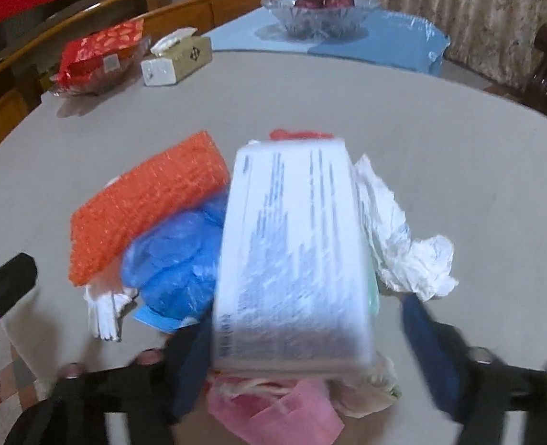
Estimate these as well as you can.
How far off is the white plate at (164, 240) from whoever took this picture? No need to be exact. Not in view
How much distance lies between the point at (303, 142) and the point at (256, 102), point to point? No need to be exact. Approx. 27 cm
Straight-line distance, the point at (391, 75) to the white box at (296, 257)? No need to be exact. Approx. 43 cm
